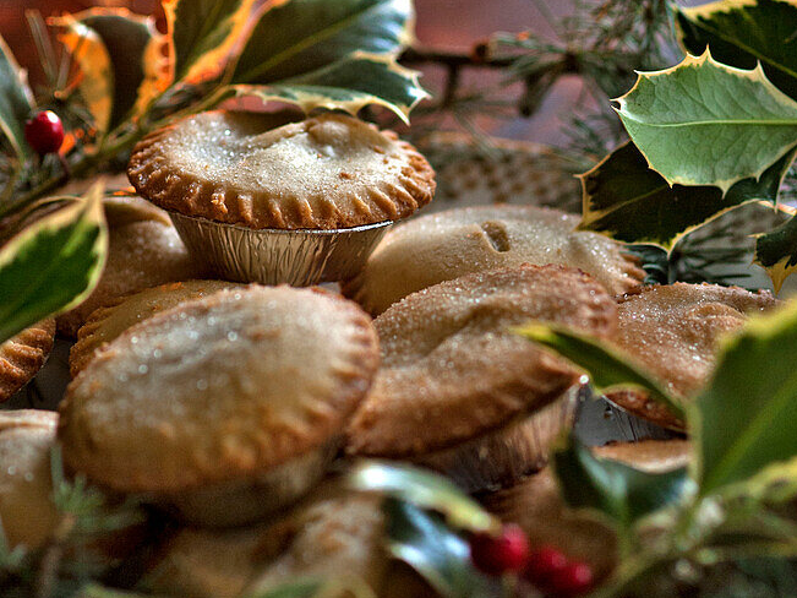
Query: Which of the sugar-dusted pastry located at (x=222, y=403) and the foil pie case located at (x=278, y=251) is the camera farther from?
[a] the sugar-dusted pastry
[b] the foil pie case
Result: b
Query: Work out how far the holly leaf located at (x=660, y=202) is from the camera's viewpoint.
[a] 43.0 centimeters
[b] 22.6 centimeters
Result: a
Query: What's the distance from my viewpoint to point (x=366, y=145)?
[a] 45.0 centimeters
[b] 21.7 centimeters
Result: a
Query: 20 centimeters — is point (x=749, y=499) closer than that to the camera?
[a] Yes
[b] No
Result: b
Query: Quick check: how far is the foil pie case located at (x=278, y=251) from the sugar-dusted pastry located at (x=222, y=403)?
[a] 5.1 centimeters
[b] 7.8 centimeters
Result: b
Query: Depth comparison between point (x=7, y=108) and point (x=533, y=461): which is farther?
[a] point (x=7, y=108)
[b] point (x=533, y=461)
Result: a
